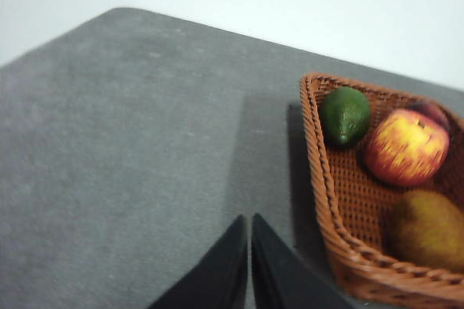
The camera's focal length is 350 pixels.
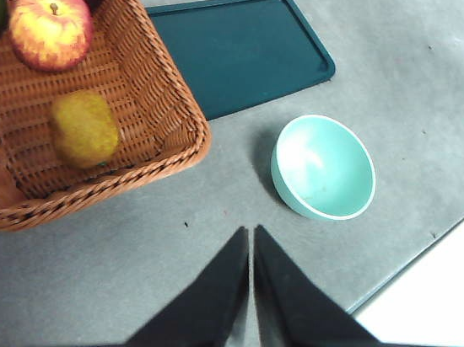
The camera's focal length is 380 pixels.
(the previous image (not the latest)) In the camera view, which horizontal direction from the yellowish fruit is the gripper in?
left
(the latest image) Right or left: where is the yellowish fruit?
left
